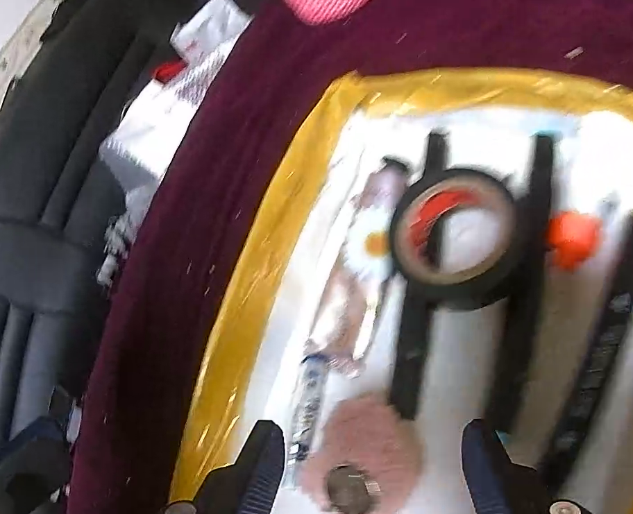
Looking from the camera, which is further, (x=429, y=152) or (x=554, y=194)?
(x=429, y=152)

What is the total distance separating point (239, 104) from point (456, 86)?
215 millimetres

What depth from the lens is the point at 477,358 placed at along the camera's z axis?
0.163 metres

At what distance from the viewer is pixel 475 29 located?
0.250 meters

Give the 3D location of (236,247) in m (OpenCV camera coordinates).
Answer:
(-0.053, -0.007, 0.279)

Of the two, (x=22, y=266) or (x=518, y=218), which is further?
(x=22, y=266)

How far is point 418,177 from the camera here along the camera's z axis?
8.22 inches

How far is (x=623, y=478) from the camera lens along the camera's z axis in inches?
4.20

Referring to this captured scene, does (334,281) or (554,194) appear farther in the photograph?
(334,281)

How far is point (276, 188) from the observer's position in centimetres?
21.1

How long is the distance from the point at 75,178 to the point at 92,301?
0.314m

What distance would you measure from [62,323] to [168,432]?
84.0 centimetres

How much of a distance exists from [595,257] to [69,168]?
1.125 metres

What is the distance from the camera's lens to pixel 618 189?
14.3cm

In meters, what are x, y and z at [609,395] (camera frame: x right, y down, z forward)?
(0.105, 0.047, 0.121)

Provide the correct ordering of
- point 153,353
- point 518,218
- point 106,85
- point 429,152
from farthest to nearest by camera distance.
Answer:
point 106,85, point 153,353, point 429,152, point 518,218

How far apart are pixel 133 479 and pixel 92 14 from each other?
128.6cm

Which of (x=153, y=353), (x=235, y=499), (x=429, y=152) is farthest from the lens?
(x=153, y=353)

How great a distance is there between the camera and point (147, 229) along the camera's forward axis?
35.0 cm

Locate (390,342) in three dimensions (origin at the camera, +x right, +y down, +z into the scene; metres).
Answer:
(0.034, 0.039, 0.190)

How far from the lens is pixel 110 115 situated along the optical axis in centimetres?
102.1

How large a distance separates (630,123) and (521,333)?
103 mm

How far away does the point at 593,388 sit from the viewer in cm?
12.1
